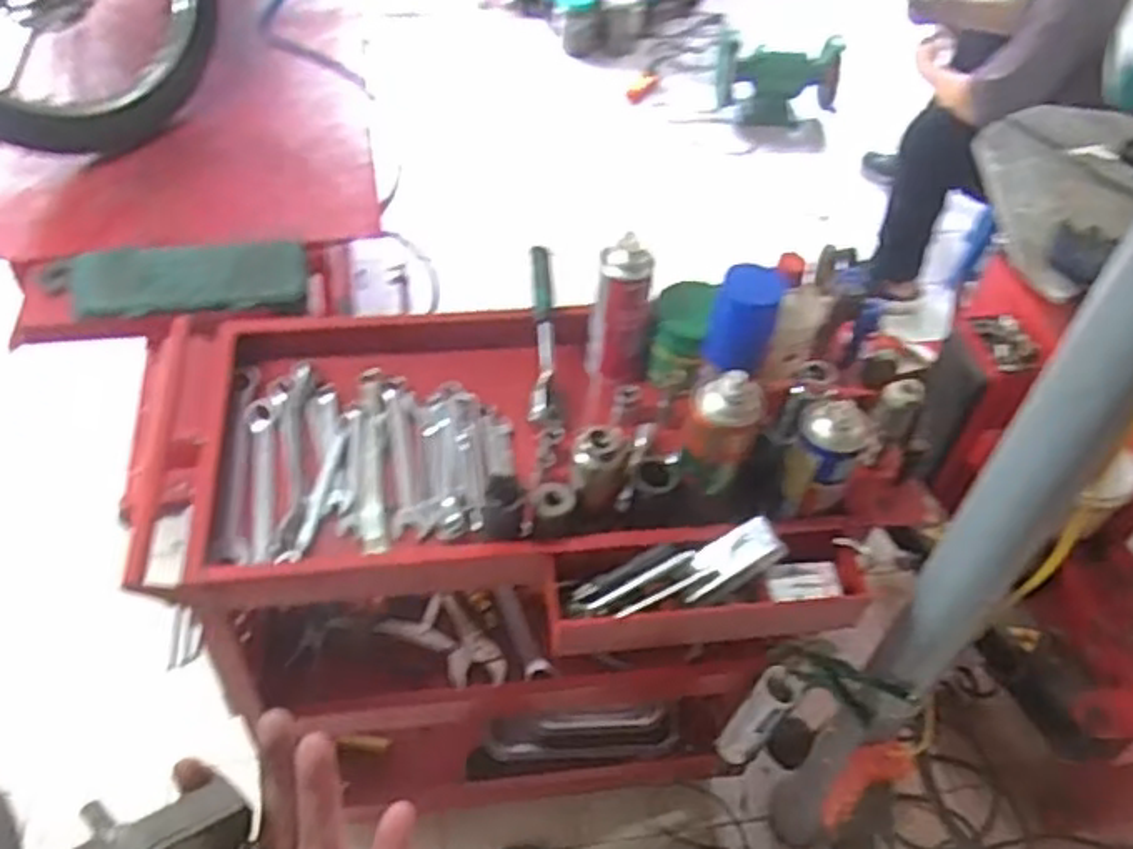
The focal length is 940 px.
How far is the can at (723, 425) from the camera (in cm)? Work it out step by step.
Opposite edges: (739, 370), (703, 494)
Actual span parallel to the image plane ~ 12.0 cm
Span in the image = sqrt((739 - 703)**2 + (494 - 370)**2) = 129 px
Distance = focal length * actual span / span in the image = 940 * 12.0 / 129 = 87.4 cm
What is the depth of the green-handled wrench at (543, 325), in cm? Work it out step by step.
Opposite edges: (543, 246), (541, 422)
Actual span parallel to the image plane ~ 20.4 cm
Span in the image = sqrt((543 - 541)**2 + (422 - 246)**2) = 176 px
Distance = focal length * actual span / span in the image = 940 * 20.4 / 176 = 109.0 cm
